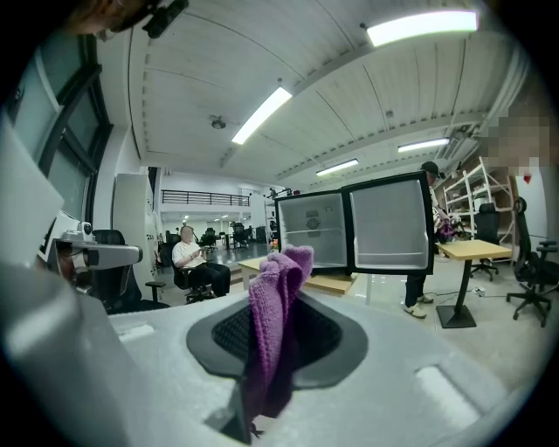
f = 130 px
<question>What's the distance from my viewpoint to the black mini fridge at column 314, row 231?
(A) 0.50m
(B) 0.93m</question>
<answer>B</answer>
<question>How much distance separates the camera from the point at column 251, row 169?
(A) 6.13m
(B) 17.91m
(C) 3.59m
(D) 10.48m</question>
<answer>C</answer>
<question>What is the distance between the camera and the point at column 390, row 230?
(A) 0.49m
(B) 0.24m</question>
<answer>A</answer>
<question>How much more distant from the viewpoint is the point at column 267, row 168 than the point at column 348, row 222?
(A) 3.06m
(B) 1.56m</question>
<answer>A</answer>
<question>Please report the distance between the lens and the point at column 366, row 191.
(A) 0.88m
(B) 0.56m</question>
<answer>B</answer>
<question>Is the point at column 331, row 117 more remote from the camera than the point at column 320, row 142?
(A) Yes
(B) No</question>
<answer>B</answer>
